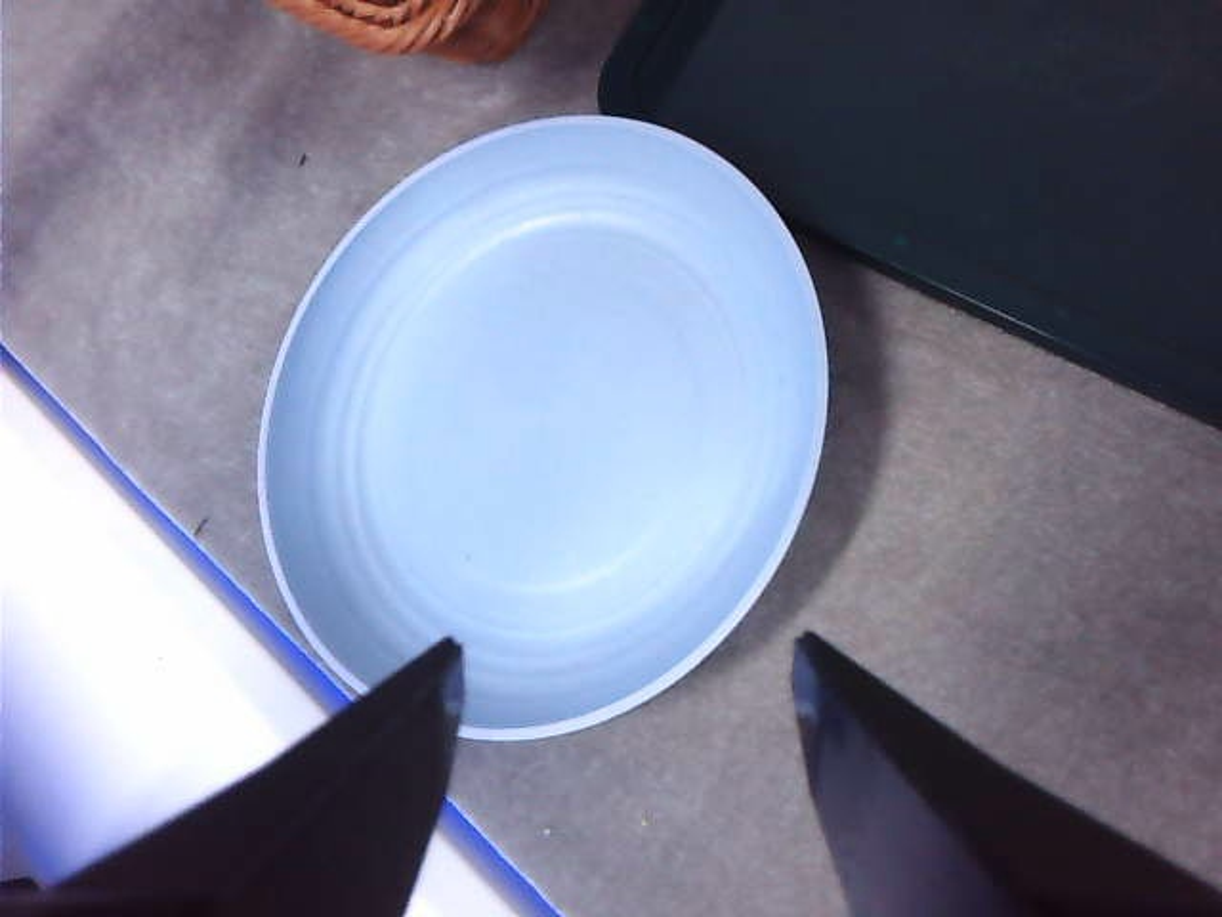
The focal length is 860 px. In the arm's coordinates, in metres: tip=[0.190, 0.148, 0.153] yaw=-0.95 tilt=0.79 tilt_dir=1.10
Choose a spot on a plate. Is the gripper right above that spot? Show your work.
Plate: pixel (541, 438)
Where the gripper would land: (826, 697)
Gap right in the picture ≈ -0.089 m
Gap up in the picture ≈ 0.085 m
Picture right, in the arm's axes = (cos(yaw), sin(yaw)) = (cos(-0.95), sin(-0.95)) = (0.582, -0.813)
Picture up, in the arm's axes = (-sin(yaw), cos(yaw)) = (0.813, 0.582)
Move = gap right * picture right + gap up * picture up = -0.089 * (0.582, -0.813) + 0.085 * (0.813, 0.582) = (0.017, 0.122) m
Goal = tip + move = (0.190, 0.148) + (0.017, 0.122) = (0.207, 0.270) m
Length of the move = sqrt(0.017^2 + 0.122^2) = 0.123 m
Lined up (within 0.02 m)? 0.123 >= 0.02, so no
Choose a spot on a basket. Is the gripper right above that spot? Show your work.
Basket: pixel (461, 29)
Where the gripper would land: (826, 697)
Gap right in the picture ≈ -0.103 m
Gap up in the picture ≈ 0.222 m
Picture right, in the arm's axes = (cos(yaw), sin(yaw)) = (cos(-0.95), sin(-0.95)) = (0.582, -0.813)
Picture up, in the arm's axes = (-sin(yaw), cos(yaw)) = (0.813, 0.582)
Move = gap right * picture right + gap up * picture up = -0.103 * (0.582, -0.813) + 0.222 * (0.813, 0.582) = (0.121, 0.213) m
Goal = tip + move = (0.190, 0.148) + (0.121, 0.213) = (0.311, 0.361) m
Length of the move = sqrt(0.121^2 + 0.213^2) = 0.245 m
Lined up (within 0.02 m)? 0.245 >= 0.02, so no
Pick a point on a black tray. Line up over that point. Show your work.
Black tray: pixel (1016, 153)
Where the gripper would land: (826, 697)
Gap right in the picture ≈ 0.065 m
Gap up in the picture ≈ 0.150 m
Picture right, in the arm's axes = (cos(yaw), sin(yaw)) = (cos(-0.95), sin(-0.95)) = (0.582, -0.813)
Picture up, in the arm's axes = (-sin(yaw), cos(yaw)) = (0.813, 0.582)
Move = gap right * picture right + gap up * picture up = 0.065 * (0.582, -0.813) + 0.150 * (0.813, 0.582) = (0.160, 0.034) m
Goal = tip + move = (0.190, 0.148) + (0.160, 0.034) = (0.350, 0.182) m
Length of the move = sqrt(0.160^2 + 0.034^2) = 0.164 m
Lined up to begin with (within 0.02 m)? 0.164 >= 0.02, so no
